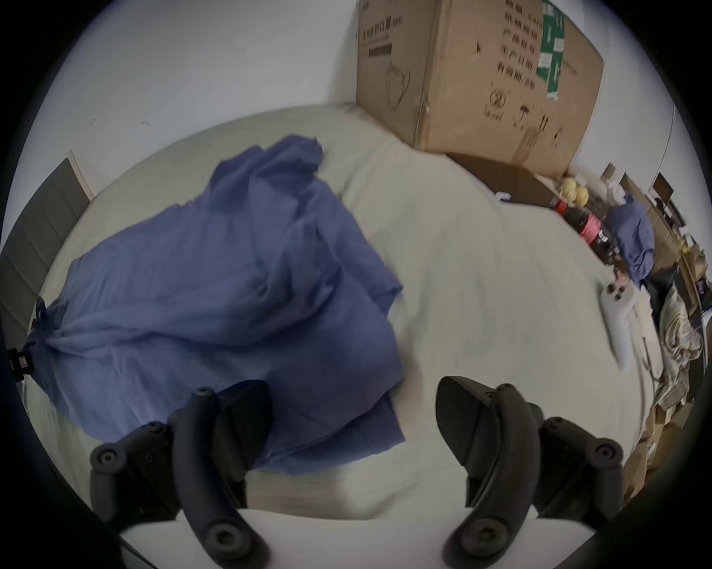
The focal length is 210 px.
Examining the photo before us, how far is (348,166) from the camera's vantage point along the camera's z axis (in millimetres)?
260

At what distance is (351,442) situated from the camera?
9.7 centimetres

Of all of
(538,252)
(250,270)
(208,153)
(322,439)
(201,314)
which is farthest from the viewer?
(208,153)

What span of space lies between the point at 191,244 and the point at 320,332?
163 mm

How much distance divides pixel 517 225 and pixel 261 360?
311mm

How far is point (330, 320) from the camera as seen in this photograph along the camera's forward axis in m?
0.136

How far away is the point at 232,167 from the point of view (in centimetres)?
21.5

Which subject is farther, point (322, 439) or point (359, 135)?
point (359, 135)

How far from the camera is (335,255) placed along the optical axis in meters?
0.162

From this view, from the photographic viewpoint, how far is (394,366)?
121 mm

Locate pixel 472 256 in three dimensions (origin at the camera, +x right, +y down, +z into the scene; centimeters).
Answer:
(10.9, -2.6, 17.6)

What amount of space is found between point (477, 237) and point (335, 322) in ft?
0.546

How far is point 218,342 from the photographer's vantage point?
0.395 feet

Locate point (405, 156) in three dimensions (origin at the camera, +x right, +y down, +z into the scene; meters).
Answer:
(0.080, -0.210, 0.296)

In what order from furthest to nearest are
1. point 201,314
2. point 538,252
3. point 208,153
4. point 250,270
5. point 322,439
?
point 208,153 → point 538,252 → point 250,270 → point 201,314 → point 322,439

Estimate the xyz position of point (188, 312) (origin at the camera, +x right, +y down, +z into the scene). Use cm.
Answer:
(-12.3, 2.0, 12.3)

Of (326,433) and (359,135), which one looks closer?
(326,433)

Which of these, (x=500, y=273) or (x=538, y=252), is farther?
(x=538, y=252)

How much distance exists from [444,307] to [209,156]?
50.8cm

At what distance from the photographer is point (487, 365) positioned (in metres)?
0.122

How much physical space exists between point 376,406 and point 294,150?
0.278 metres

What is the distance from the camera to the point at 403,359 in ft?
0.413

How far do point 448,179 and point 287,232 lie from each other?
23.9cm
